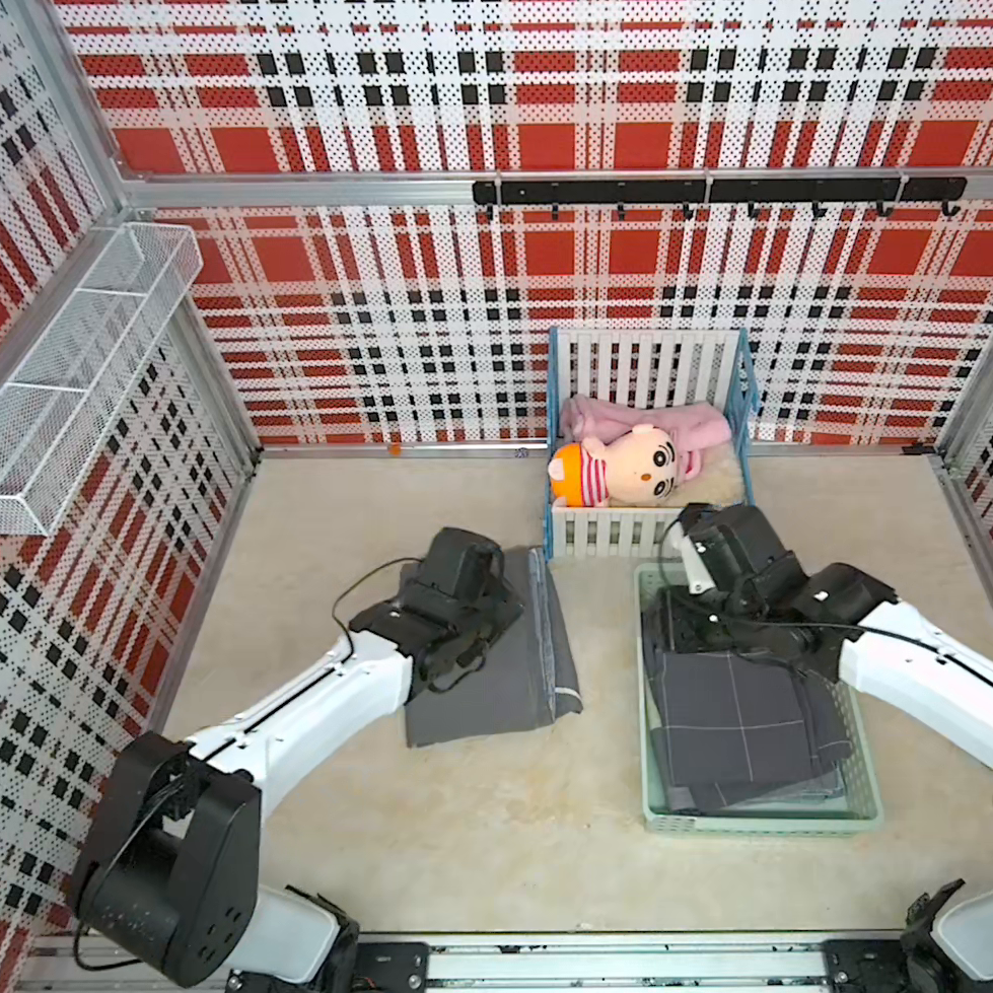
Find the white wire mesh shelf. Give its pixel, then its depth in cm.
(17, 468), 69.9 cm
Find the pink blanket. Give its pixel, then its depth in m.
(582, 419), 1.079 m
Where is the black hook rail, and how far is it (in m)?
(686, 193), 0.893 m
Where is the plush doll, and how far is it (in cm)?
(643, 465), 102.6 cm
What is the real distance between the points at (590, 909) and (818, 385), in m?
0.848
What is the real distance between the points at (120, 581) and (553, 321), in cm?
68.0
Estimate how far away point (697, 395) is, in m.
1.190
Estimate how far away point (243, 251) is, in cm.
99.7
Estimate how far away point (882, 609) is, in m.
0.552
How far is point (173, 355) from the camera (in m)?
1.069
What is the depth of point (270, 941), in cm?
55.9
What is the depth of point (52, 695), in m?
0.810
